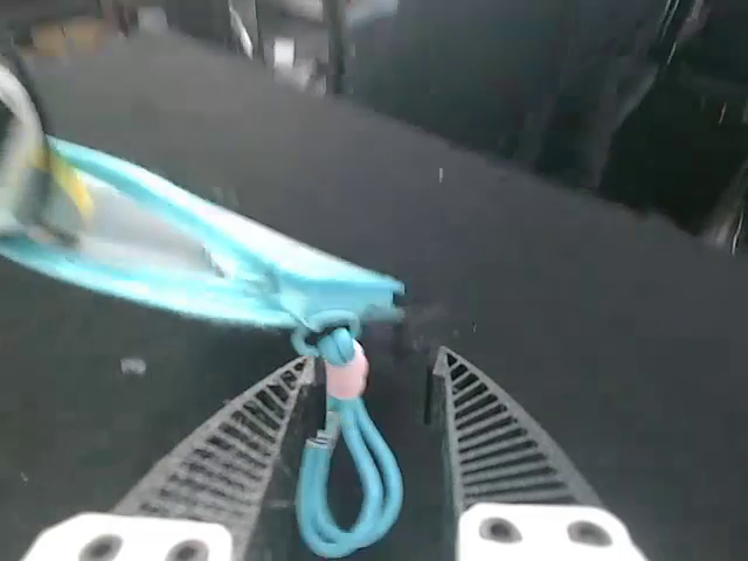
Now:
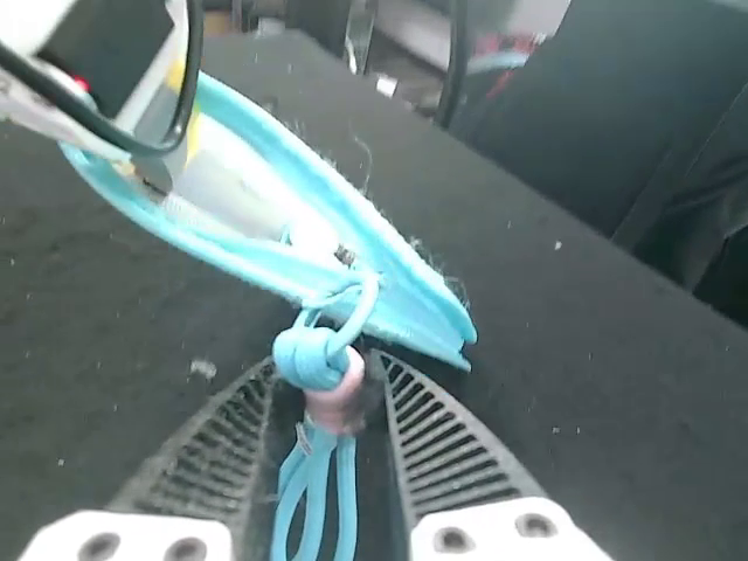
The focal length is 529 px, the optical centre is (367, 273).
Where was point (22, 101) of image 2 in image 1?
out of view
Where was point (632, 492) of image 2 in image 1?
[528, 352]
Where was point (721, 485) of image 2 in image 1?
[605, 327]
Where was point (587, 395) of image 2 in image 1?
[482, 284]
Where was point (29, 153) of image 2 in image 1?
out of view
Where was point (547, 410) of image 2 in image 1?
[449, 306]
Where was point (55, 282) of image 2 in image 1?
out of view
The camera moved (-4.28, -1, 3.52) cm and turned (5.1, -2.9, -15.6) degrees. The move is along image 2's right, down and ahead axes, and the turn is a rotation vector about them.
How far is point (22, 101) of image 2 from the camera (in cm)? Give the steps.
Match in image 1: out of view, so can't triangulate
Estimated depth ≈ 10.7 cm
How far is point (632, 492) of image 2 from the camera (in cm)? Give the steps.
Match in image 1: (528, 352)
Lens distortion: small
Corrected for the turn = (528, 352) rotated by (-5.1, 2.9, 15.6) degrees = (526, 448)
Disparity in x = 526 - 632 = -106 px
Pixels from centre = 526 - 367 = 159 px
Depth = (focal length × move right - pixels from centre × move ahead) / disparity = (529 × (-4.28) - 159 × 3.52) / (-106) = (-2264.12 - 559.68) / (-106) = -2823.8 / (-106) = 26.6 cm
